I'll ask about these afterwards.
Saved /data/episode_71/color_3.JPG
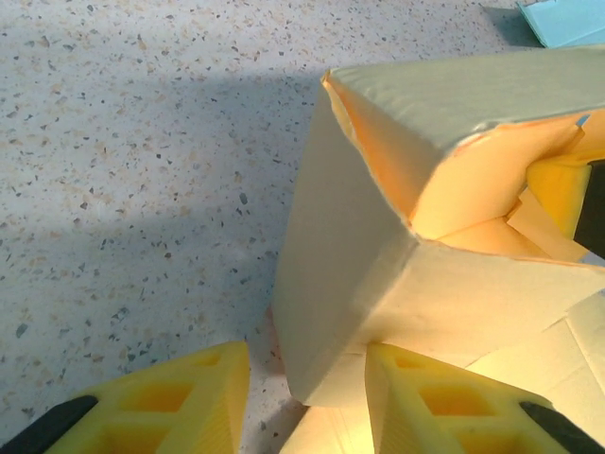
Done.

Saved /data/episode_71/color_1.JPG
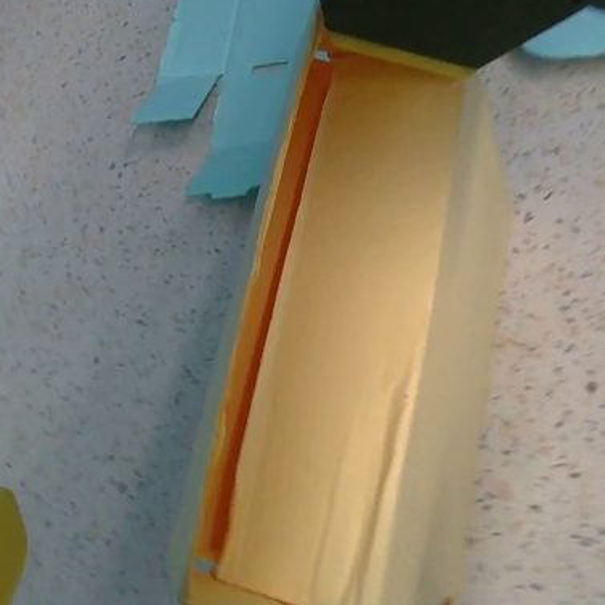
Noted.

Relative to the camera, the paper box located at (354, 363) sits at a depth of five inches.
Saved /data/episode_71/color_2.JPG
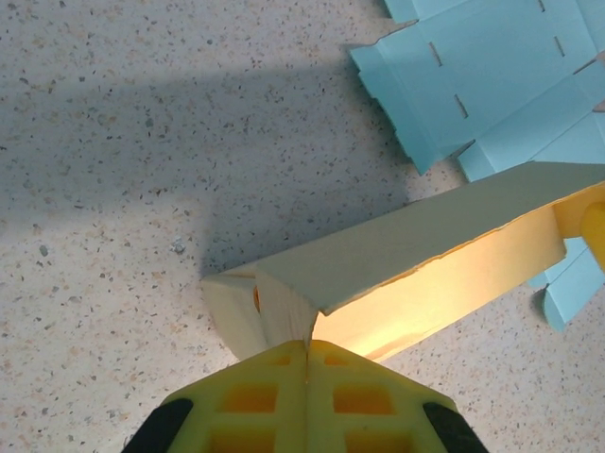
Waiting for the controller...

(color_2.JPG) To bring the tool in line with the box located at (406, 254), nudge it right.
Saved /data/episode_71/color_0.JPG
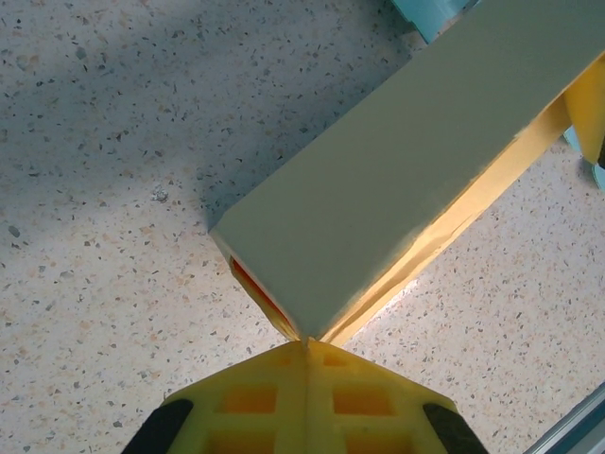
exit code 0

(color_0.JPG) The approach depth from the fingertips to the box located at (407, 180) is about one inch.
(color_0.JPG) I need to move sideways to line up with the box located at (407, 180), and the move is one inch right.
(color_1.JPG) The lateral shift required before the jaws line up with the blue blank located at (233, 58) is two inches left.
